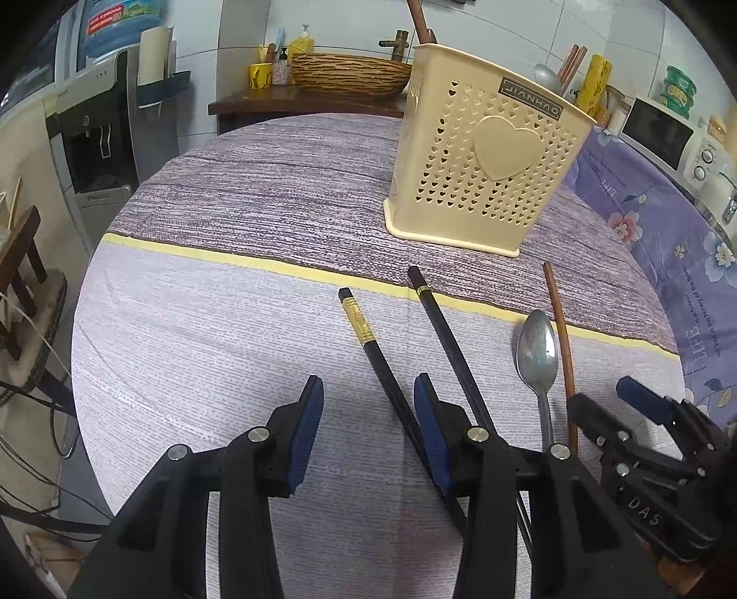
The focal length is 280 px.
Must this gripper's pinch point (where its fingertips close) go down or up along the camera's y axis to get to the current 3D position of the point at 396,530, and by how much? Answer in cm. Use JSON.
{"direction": "down", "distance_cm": 6.5}

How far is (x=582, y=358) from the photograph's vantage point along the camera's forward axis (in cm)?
17.9

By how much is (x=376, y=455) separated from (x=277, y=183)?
256 millimetres

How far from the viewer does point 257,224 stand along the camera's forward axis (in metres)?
0.212

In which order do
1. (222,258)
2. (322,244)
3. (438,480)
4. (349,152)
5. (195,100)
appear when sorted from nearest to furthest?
(438,480) → (222,258) → (322,244) → (349,152) → (195,100)

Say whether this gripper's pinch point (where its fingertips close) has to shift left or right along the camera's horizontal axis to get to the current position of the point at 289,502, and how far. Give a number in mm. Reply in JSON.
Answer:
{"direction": "left", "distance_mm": 35}

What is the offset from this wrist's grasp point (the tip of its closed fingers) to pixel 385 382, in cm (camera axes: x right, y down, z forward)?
(0.9, 0.3, 1.3)

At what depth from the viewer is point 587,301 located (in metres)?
0.228

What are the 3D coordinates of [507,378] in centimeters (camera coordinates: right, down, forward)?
(8.7, 4.3, 15.9)

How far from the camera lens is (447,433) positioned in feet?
0.266

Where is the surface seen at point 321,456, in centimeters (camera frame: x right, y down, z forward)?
(-2.2, 6.8, 11.7)

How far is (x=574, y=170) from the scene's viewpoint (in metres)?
0.715

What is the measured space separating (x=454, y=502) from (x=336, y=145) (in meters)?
0.411

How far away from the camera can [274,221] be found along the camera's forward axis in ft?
0.710

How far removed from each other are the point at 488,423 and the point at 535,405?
4.3 cm

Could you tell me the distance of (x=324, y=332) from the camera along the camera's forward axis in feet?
0.524

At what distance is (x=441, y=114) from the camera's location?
14.5 cm

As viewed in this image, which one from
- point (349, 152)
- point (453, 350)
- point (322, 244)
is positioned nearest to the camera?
point (453, 350)

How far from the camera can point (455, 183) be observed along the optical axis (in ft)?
0.621

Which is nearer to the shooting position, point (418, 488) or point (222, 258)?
point (418, 488)

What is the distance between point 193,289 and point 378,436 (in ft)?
0.481

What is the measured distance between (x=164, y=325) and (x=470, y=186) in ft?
0.763

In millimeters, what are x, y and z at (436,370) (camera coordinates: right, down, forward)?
(39, 35, 156)

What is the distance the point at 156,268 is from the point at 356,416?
0.178 meters

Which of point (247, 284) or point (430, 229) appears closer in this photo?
point (247, 284)

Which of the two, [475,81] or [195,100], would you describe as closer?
[475,81]

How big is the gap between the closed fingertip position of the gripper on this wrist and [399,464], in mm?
43
